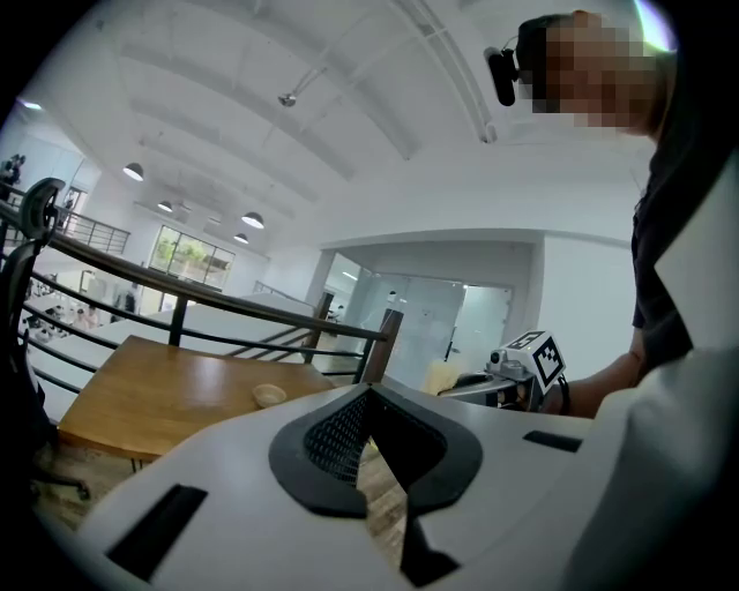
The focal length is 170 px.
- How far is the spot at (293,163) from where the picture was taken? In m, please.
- 3.11 m.
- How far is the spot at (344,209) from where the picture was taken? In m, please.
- 3.06 m.
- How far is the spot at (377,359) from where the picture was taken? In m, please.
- 1.74 m.
